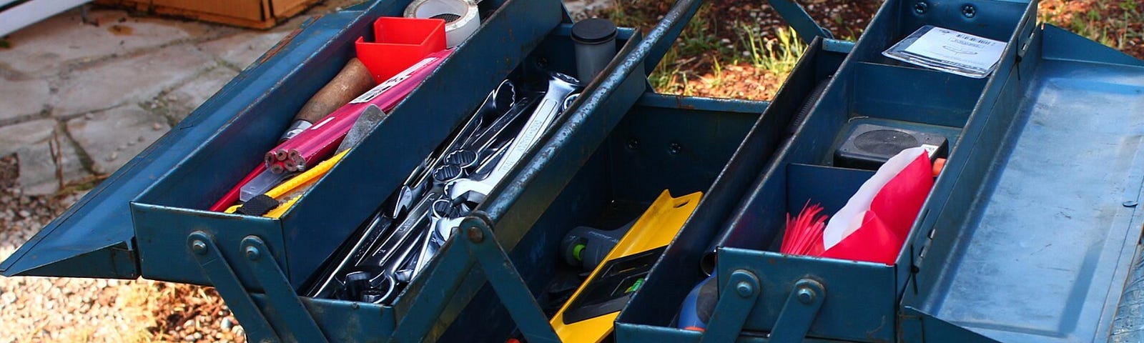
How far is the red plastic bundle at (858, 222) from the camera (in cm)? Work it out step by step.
Edge pixels: (784, 254), (937, 172)
Physical size across the line of sight ≈ 30.4 cm
Size in the image = √((937 − 784)² + (254 − 172)²) = 174 px
Focal length ≈ 1230 px
Depth = focal length × physical size ÷ size in the image = 1230 × 30.4 ÷ 174 = 214.9 cm
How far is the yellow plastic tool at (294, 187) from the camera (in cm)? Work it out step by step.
Edge pixels: (222, 212), (351, 149)
Physical size across the line of sight ≈ 28.6 cm
Size in the image = √((351 − 222)² + (212 − 149)²) = 144 px
Depth = focal length × physical size ÷ size in the image = 1230 × 28.6 ÷ 144 = 244.3 cm
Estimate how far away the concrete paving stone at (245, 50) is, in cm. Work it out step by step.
Edge pixels: (205, 52), (292, 31)
Physical size across the line of sight ≈ 38.3 cm
Size in the image = √((292 − 205)² + (52 − 31)²) = 89 px
Depth = focal length × physical size ÷ size in the image = 1230 × 38.3 ÷ 89 = 529.3 cm
